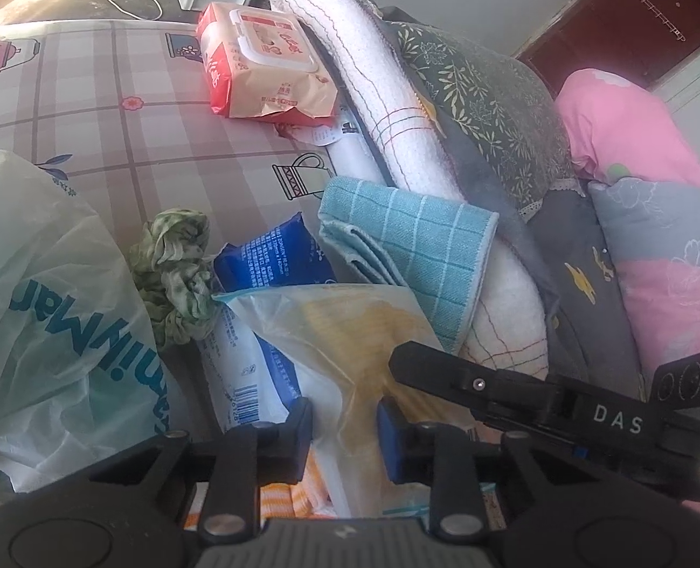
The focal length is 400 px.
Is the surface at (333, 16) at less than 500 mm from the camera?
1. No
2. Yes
2
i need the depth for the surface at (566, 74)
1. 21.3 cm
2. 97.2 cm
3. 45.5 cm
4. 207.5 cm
4
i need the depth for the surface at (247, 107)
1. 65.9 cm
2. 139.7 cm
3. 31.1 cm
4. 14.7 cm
3
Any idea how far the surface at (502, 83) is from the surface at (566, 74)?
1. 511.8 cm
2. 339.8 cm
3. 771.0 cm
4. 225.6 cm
4
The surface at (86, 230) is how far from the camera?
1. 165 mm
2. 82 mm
1
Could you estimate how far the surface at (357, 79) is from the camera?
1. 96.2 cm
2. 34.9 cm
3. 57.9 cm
2
